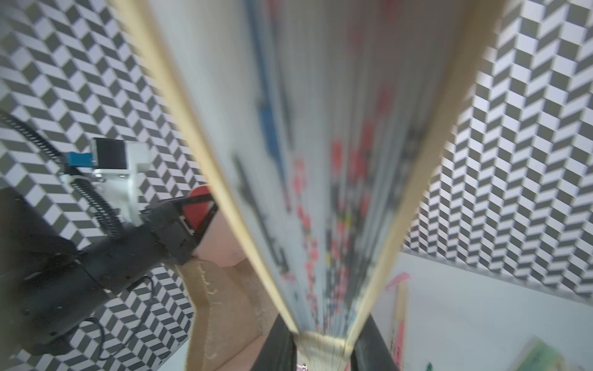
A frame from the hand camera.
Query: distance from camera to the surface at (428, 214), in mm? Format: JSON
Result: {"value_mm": 524}
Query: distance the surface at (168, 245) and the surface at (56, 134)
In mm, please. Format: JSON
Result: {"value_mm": 346}
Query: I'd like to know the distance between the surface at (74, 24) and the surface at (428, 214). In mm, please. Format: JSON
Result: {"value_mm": 820}
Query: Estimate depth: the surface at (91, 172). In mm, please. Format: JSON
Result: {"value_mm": 232}
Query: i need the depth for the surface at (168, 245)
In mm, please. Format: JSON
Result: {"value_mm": 252}
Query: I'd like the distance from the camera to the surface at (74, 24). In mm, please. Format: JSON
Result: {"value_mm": 376}
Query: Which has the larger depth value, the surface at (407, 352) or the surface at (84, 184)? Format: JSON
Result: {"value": "surface at (407, 352)"}
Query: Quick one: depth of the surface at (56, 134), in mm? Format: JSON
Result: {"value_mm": 377}
